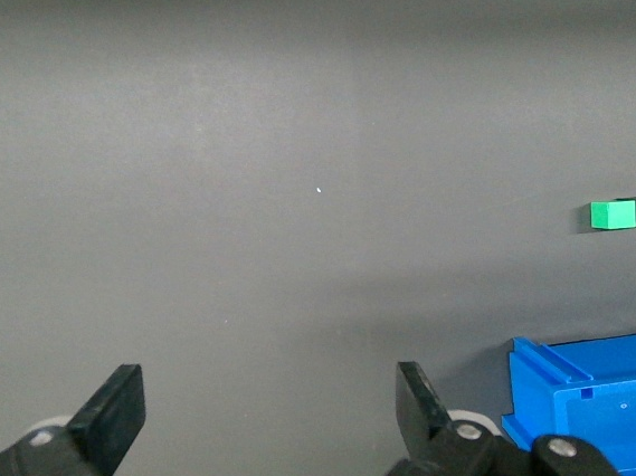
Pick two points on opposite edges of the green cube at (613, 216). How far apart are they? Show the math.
True size ~ 3.7 cm
Edge pixels: (612, 201), (614, 229)
Size in the image = sqrt((614 - 612)**2 + (229 - 201)**2) = 28 px
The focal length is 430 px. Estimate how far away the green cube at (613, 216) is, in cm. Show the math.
Distance from the camera = focal length * true size / size in the image = 430 * 3.7 / 28 = 56.8 cm
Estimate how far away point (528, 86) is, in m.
0.571
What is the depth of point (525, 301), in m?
0.603
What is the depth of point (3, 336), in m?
0.609
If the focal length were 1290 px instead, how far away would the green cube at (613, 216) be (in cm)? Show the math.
Distance from the camera = focal length * true size / size in the image = 1290 * 3.7 / 28 = 170.5 cm
